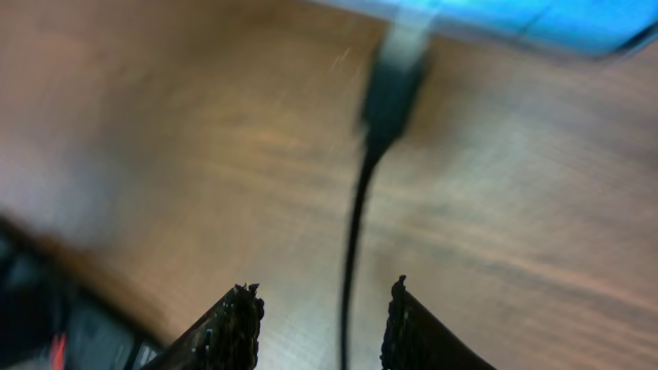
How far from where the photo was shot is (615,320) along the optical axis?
0.205m

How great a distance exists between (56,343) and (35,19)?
0.338 meters

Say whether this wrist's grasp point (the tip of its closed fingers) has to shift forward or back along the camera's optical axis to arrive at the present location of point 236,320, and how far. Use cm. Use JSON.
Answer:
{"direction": "back", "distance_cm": 1.9}

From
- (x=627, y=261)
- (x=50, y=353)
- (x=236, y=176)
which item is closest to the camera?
(x=627, y=261)

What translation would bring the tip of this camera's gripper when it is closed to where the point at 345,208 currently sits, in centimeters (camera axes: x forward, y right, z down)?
(16.0, 1.5, -1.6)

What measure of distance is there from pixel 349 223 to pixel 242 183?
97 mm

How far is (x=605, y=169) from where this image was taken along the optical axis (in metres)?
0.211

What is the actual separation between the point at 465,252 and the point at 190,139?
9.57 inches

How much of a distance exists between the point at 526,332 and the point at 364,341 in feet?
0.358

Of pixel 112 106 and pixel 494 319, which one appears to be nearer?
pixel 494 319

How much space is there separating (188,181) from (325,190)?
0.126m

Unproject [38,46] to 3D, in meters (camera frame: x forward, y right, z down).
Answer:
(0.356, -0.310, -0.147)

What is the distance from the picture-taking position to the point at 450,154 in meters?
0.236

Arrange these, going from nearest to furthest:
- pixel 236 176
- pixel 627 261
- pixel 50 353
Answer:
pixel 627 261, pixel 236 176, pixel 50 353

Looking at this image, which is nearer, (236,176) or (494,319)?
(494,319)

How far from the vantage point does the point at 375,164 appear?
0.822 ft

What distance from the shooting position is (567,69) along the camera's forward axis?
220 millimetres

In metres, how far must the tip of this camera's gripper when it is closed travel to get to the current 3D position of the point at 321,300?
0.170

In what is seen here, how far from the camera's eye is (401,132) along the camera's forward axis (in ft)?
0.809

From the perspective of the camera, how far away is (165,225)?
30.0cm

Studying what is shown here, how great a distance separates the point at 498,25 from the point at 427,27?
4.8cm

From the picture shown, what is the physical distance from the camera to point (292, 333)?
261 millimetres

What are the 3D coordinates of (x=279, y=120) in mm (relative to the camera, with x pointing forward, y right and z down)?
(274, -38, -52)

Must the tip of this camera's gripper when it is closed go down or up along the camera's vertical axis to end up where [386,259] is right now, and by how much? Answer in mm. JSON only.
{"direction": "down", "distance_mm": 21}

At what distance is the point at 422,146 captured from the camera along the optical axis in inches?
9.53

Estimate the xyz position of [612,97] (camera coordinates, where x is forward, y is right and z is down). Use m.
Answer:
(0.212, 0.184, -0.055)
